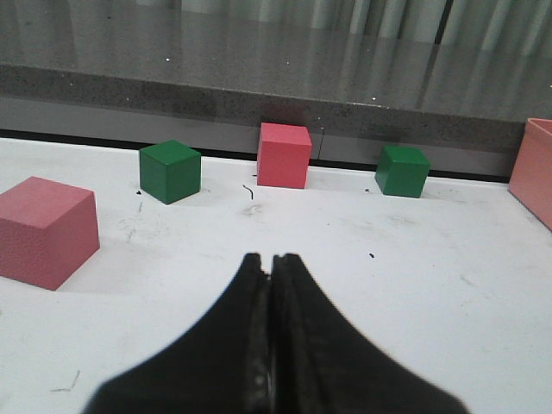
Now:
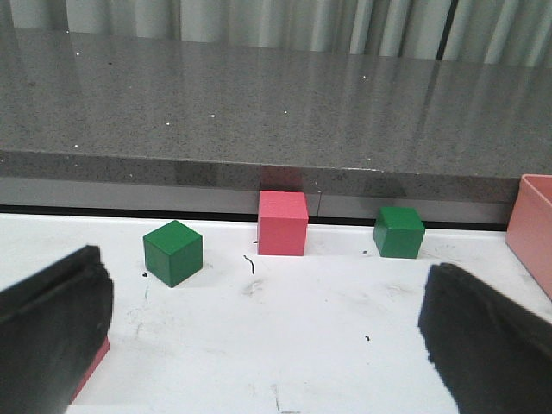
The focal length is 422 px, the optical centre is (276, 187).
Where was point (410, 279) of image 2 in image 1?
[414, 213]
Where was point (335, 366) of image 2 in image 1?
[338, 275]
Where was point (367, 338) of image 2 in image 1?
[372, 256]
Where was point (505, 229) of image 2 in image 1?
[508, 181]
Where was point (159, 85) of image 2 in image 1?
[159, 35]
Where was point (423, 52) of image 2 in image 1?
[422, 37]
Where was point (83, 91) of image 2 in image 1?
[80, 32]
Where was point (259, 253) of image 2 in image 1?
[258, 183]
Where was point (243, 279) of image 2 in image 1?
[242, 202]
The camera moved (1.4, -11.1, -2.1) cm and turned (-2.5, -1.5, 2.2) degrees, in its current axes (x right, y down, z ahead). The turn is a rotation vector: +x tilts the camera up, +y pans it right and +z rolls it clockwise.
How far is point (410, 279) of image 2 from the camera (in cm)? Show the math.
Same point in image 1: (414, 213)
Lens distortion: small
Without the rotation = (414, 213) rotated by (2.5, 1.5, -2.2) degrees = (427, 189)
Shift in y = 189 - 279 = -90 px
Pixels from centre = 189 - 187 = 2 px
Depth = (focal length × move down - pixels from centre × move ahead) / shift = (422 × (-11.1) - 2 × (-2.1)) / (-90) = (-4684.2 - (-4.2)) / (-90) = -4680 / (-90) = 52.0 cm
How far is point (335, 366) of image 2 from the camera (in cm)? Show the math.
Same point in image 1: (338, 275)
Lens distortion: small
Without the rotation = (338, 275) rotated by (2.5, 1.5, -2.2) degrees = (352, 254)
Shift in y = 254 - 366 = -112 px
Pixels from centre = 254 - 187 = 67 px
Depth = (focal length × move down - pixels from centre × move ahead) / shift = (422 × (-11.1) - 67 × (-2.1)) / (-112) = (-4684.2 - (-140.7)) / (-112) = -4543.5 / (-112) = 40.6 cm
